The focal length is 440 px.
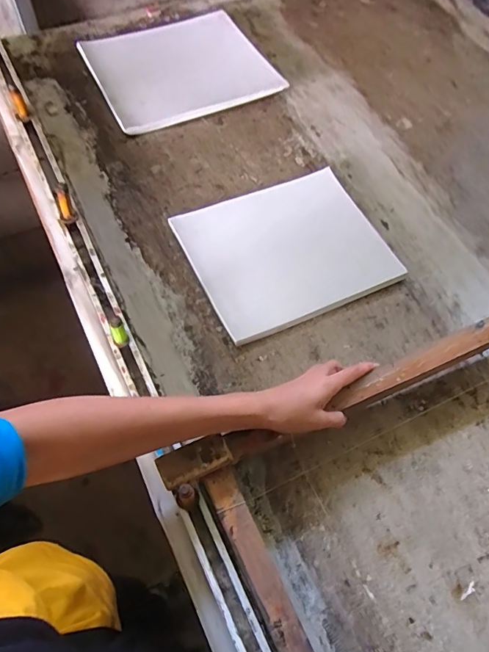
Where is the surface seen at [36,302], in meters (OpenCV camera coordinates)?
(-0.718, -0.068, 1.541)

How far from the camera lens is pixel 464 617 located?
39.3 centimetres

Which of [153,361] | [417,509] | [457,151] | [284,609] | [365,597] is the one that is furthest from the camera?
[457,151]

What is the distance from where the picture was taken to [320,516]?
0.435 m

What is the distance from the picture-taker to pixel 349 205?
2.124ft

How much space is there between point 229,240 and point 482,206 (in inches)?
15.16

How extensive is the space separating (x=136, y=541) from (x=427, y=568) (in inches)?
39.03

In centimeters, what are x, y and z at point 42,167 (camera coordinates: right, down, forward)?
(-27.2, -20.5, 63.2)

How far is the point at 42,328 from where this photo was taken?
1597mm

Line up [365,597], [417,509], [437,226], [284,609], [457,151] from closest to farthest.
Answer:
[284,609] → [365,597] → [417,509] → [437,226] → [457,151]

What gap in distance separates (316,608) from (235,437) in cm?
18.5

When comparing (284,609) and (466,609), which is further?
(466,609)

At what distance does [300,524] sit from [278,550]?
0.035 metres

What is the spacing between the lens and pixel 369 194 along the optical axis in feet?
2.225

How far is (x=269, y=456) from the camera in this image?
18.35 inches

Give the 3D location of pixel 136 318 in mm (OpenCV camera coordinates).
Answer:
(-135, -5, 555)

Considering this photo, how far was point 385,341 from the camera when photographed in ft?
1.825

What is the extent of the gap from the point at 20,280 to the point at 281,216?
1153 millimetres

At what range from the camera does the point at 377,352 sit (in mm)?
548

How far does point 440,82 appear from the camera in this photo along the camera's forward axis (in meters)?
0.820

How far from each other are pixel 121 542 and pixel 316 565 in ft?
3.166

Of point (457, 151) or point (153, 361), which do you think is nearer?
point (153, 361)
